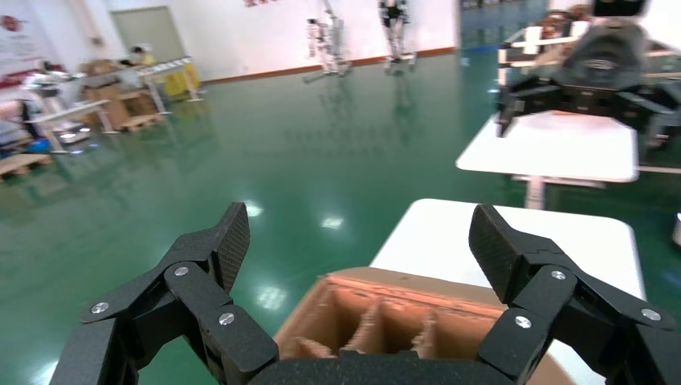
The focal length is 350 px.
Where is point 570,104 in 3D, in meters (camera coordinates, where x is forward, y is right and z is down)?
(0.325, 0.215, -0.086)

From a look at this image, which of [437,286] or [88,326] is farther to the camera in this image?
[437,286]

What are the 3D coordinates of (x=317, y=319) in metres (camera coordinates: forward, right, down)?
(0.486, -0.032, 0.171)

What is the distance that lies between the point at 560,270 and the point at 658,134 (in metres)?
0.234

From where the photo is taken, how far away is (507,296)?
127mm

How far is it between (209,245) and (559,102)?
0.343 meters

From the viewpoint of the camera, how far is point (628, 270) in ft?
2.335

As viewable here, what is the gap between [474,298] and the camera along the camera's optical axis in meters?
0.430

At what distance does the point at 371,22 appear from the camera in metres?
5.404

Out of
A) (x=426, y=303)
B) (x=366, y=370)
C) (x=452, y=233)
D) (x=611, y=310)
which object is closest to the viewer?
(x=366, y=370)

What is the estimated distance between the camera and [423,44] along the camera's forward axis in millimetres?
5188

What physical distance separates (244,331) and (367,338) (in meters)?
0.395

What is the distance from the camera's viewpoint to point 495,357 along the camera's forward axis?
7.3cm

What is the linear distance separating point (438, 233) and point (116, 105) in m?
6.886

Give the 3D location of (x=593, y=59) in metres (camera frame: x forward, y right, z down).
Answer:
(0.331, 0.242, -0.131)

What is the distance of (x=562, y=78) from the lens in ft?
1.070

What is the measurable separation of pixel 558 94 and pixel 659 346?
30.4cm

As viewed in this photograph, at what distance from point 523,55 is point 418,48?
12.741 feet

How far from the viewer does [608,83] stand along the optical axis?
0.309m

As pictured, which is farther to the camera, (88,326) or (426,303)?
(426,303)

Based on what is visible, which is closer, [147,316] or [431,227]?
[147,316]

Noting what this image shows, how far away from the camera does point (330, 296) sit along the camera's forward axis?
1.675ft

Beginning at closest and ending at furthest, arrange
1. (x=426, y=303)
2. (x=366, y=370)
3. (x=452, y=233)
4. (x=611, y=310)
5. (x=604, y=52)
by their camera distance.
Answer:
(x=366, y=370) → (x=611, y=310) → (x=604, y=52) → (x=426, y=303) → (x=452, y=233)
